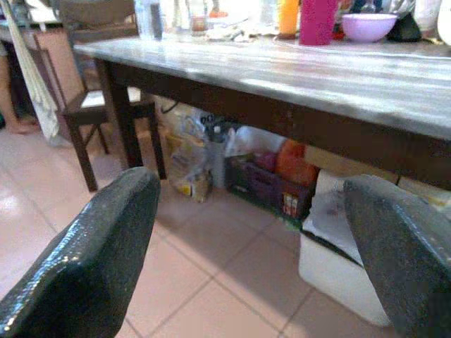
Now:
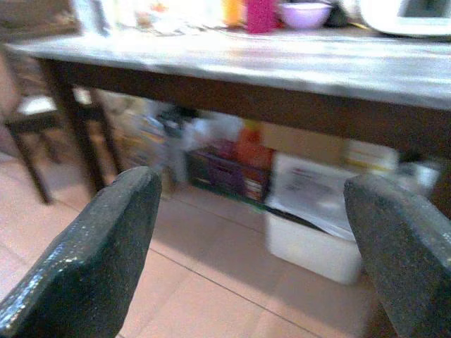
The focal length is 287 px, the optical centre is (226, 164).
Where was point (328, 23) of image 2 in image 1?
[394, 36]
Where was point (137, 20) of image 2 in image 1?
[191, 24]
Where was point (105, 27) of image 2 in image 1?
[160, 30]
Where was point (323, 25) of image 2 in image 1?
[388, 39]
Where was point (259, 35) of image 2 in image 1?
[312, 47]
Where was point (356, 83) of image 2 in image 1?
[414, 114]
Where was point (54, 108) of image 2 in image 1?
[105, 103]
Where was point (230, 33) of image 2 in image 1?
[281, 42]
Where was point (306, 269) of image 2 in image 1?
[337, 300]
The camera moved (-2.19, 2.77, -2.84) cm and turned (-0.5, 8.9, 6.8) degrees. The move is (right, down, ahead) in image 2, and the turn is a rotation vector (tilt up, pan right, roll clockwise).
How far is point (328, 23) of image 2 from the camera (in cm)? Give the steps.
Same point in image 1: (394, 36)
Lens distortion: small
Corrected for the turn = (394, 36) rotated by (0.5, -8.9, -6.8) degrees = (324, 27)
Parallax in x = 324 - 328 = -4 px, too small to triangulate
Depth by eye ~ 87.9 cm
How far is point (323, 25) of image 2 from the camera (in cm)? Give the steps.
Same point in image 1: (388, 39)
Lens distortion: small
Corrected for the turn = (388, 39) rotated by (0.5, -8.9, -6.8) degrees = (320, 30)
Parallax in y = 30 - 25 = 5 px, too small to triangulate
Depth by eye ~ 88.5 cm
